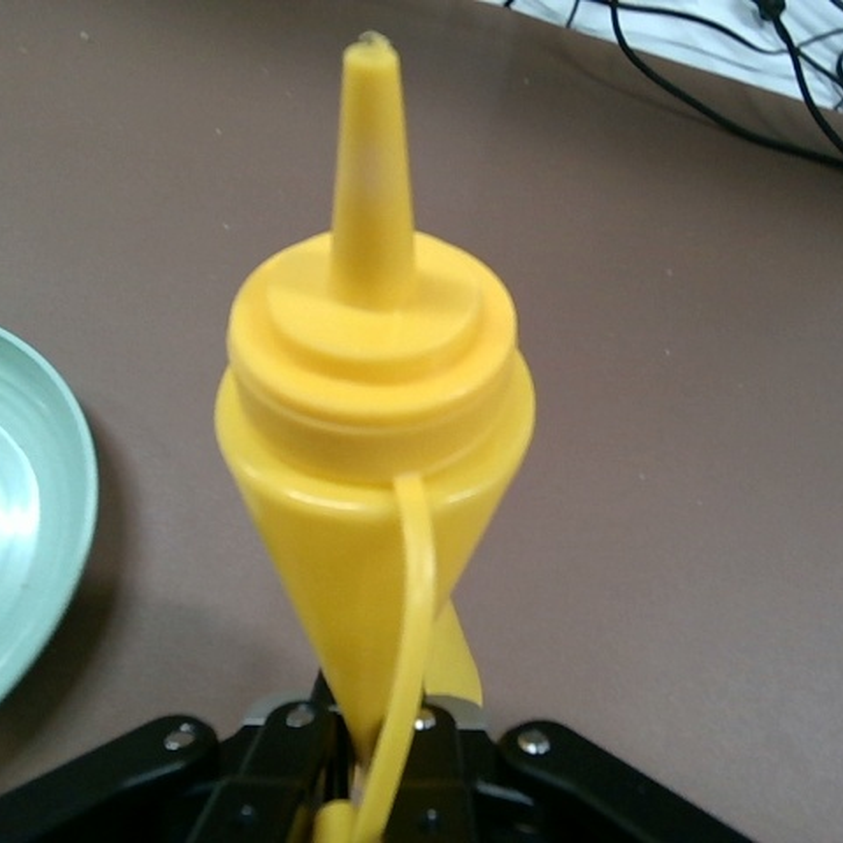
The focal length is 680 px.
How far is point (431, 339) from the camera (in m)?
0.09
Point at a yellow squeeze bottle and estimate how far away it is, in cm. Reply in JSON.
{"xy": [376, 404], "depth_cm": 8.8}
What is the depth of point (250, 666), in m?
0.26
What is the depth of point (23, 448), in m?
0.28
